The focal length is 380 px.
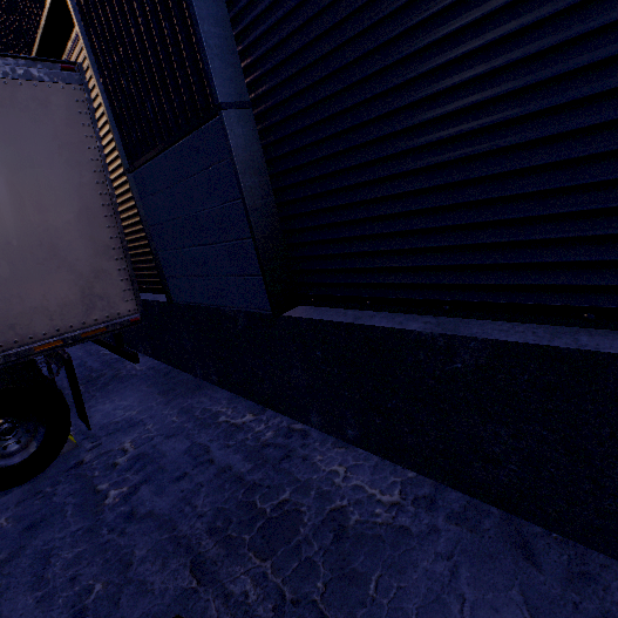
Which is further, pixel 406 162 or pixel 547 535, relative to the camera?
pixel 547 535

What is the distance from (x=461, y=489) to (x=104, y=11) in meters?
4.61

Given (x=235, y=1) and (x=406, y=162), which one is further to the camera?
(x=235, y=1)

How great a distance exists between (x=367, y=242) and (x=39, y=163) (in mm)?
3390

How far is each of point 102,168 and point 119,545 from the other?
3.52 meters

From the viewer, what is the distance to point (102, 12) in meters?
3.09

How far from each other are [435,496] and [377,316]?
134 cm

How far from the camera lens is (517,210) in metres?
1.69

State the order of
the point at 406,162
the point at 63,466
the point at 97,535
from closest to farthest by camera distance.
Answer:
the point at 406,162 < the point at 97,535 < the point at 63,466

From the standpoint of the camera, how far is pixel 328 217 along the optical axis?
2.46 meters

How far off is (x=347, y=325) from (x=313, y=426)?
1137mm

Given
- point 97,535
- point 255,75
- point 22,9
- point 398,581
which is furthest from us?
point 22,9

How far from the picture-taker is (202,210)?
313 cm

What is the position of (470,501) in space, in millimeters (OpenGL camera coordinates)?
(1049, -1248, -2626)

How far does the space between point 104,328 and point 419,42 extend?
3.85 m

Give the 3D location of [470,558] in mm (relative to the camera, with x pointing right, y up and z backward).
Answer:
(889, -1378, -2250)

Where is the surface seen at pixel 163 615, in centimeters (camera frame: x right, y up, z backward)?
(-83, -172, -219)

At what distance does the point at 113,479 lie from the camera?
3.48 m

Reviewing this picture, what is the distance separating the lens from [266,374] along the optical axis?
3378mm

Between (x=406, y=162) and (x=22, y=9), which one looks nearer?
(x=406, y=162)

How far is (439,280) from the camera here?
209cm

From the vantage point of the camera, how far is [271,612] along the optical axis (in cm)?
212

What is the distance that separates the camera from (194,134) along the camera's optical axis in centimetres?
281
